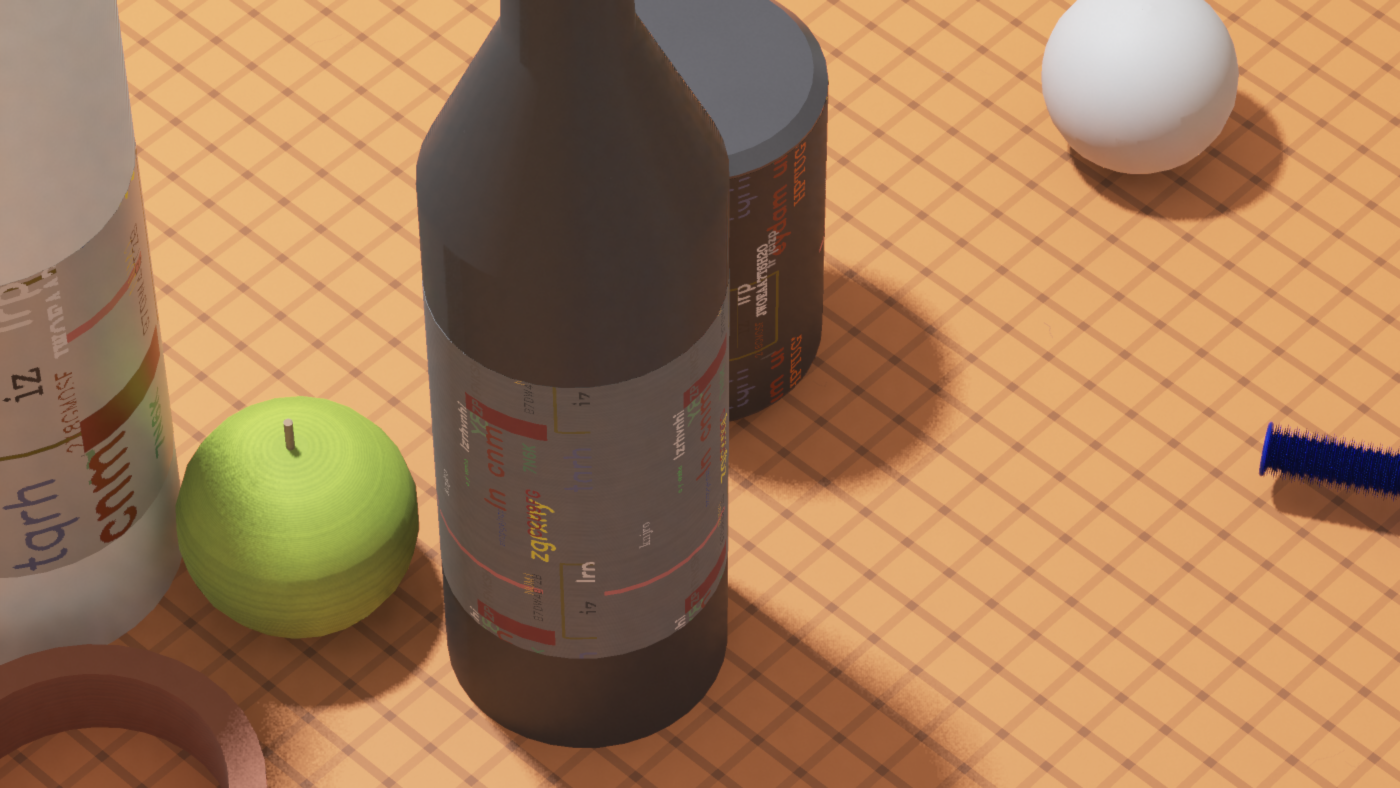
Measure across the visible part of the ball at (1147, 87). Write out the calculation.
Real span ≈ 5.6 cm
Edge pixels: (1042, 87), (1237, 87)
Span in pixels = 1237 - 1042 = 195 px
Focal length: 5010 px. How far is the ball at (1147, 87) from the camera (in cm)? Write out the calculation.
Depth = focal length · real span / span in pixels = 5010 · 5.6 / 195 = 143.9 cm
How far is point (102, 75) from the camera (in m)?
1.210
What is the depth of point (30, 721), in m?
1.325
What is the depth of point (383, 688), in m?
1.343
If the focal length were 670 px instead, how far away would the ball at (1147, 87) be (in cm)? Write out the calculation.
Depth = focal length · real span / span in pixels = 670 · 5.6 / 195 = 19.2 cm
